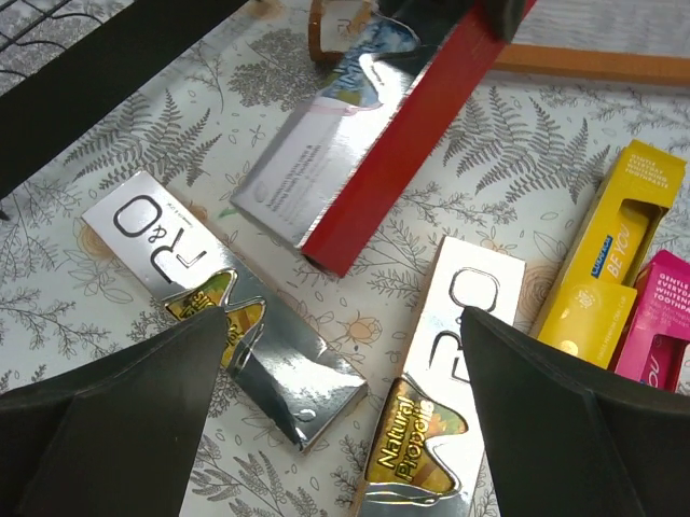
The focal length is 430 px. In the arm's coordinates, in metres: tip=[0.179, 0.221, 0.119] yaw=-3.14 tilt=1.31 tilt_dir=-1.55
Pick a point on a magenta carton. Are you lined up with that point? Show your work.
Magenta carton: at (654, 341)
Where the gripper would land if it went straight down: (348, 358)
Error right in the picture ≈ 0.166 m
Error up in the picture ≈ 0.014 m
Picture right, in the arm's axes = (cos(yaw), sin(yaw)) = (cos(-3.14), sin(-3.14)) = (-1.000, -0.002)
Picture up, in the arm's axes = (-sin(yaw), cos(yaw)) = (0.002, -1.000)
Move = error right × picture right + error up × picture up = 0.166 × (-1.000, -0.002) + 0.014 × (0.002, -1.000) = (-0.166, -0.014) m
Target = tip + move = (0.179, 0.221) + (-0.166, -0.014) = (0.013, 0.207) m
Distance to move = √((-0.166)² + (-0.014)²) = 0.167 m
Lined up (within 0.02 m)? 0.167 ≥ 0.02, so no
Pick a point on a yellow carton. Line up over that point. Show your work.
Yellow carton: at (580, 320)
Where the gripper would land if it went straight down: (348, 358)
Error right in the picture ≈ 0.120 m
Error up in the picture ≈ 0.021 m
Picture right, in the arm's axes = (cos(yaw), sin(yaw)) = (cos(-3.14), sin(-3.14)) = (-1.000, -0.002)
Picture up, in the arm's axes = (-sin(yaw), cos(yaw)) = (0.002, -1.000)
Move = error right × picture right + error up × picture up = 0.120 × (-1.000, -0.002) + 0.021 × (0.002, -1.000) = (-0.120, -0.021) m
Target = tip + move = (0.179, 0.221) + (-0.120, -0.021) = (0.059, 0.200) m
Distance to move = √((-0.120)² + (-0.021)²) = 0.122 m
Already lined up (within 0.02 m)? 0.122 ≥ 0.02, so no
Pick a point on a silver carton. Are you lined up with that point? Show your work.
Silver carton: at (284, 365)
Where the gripper would land if it went straight down: (348, 358)
Error right in the picture ≈ -0.031 m
Error up in the picture ≈ -0.004 m
Picture right, in the arm's axes = (cos(yaw), sin(yaw)) = (cos(-3.14), sin(-3.14)) = (-1.000, -0.002)
Picture up, in the arm's axes = (-sin(yaw), cos(yaw)) = (0.002, -1.000)
Move = error right × picture right + error up × picture up = -0.031 × (-1.000, -0.002) + (-0.004) × (0.002, -1.000) = (0.031, 0.004) m
Target = tip + move = (0.179, 0.221) + (0.031, 0.004) = (0.210, 0.225) m
Distance to move = √(0.031² + 0.004²) = 0.031 m
Lined up (within 0.02 m)? 0.031 ≥ 0.02, so no
